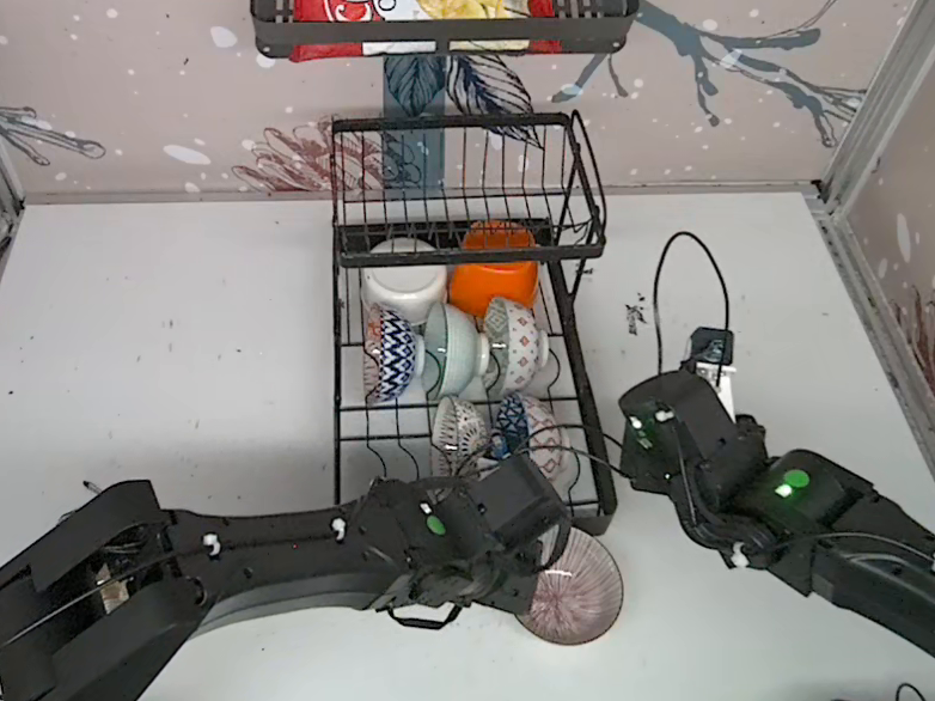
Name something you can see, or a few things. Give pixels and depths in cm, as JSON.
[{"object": "white ceramic bowl", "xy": [407, 276], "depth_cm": 104.2}, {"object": "orange plastic bowl", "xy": [471, 286], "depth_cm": 105.3}]
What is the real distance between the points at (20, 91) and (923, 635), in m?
1.106
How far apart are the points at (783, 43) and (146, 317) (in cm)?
87.9
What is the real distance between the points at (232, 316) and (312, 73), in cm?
33.5
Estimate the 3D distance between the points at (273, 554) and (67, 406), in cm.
60.4
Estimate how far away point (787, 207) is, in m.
1.226
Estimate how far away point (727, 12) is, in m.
1.073
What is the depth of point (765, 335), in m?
1.081
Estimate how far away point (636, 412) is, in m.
0.634
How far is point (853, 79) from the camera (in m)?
1.138
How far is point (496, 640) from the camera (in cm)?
84.4
